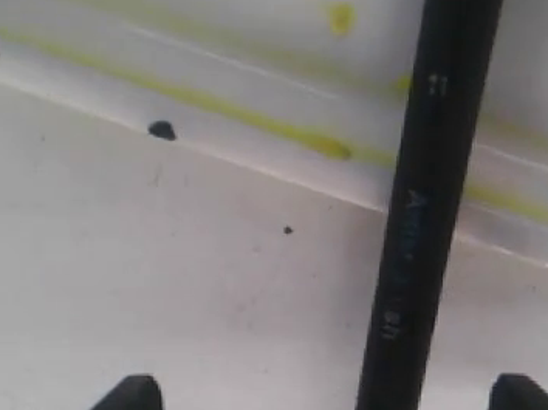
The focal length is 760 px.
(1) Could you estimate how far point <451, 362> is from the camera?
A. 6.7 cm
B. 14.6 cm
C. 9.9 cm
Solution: B
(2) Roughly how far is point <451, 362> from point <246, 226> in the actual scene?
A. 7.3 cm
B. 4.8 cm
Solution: B
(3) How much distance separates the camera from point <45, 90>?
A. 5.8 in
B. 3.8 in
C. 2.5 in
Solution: A
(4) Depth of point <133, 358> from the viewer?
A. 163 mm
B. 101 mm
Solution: A
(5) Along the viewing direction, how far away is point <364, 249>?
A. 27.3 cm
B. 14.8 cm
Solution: B
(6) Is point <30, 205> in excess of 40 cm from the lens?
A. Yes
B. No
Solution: B
